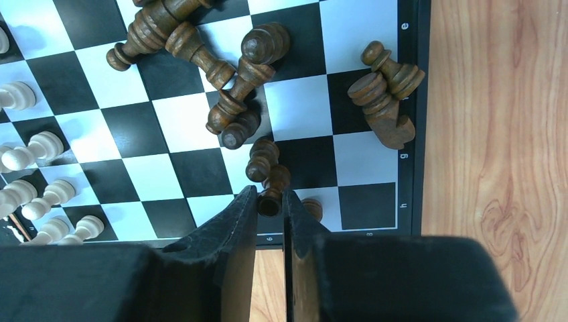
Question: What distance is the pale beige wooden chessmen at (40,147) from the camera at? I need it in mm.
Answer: About 167 mm

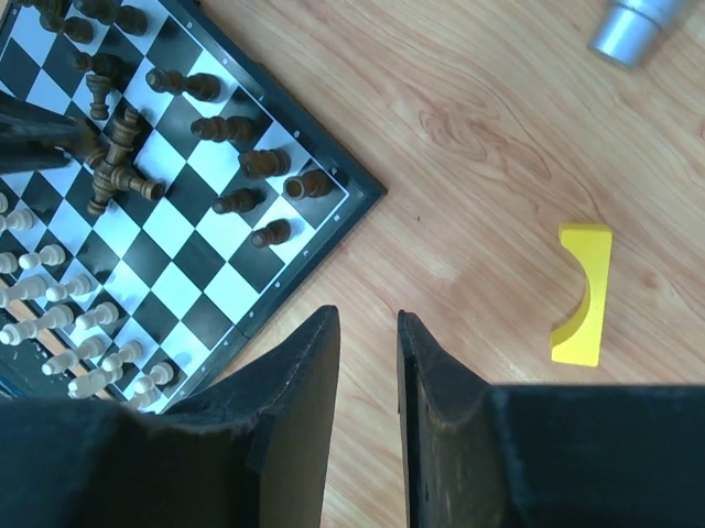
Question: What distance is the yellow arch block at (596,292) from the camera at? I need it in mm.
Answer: About 239 mm

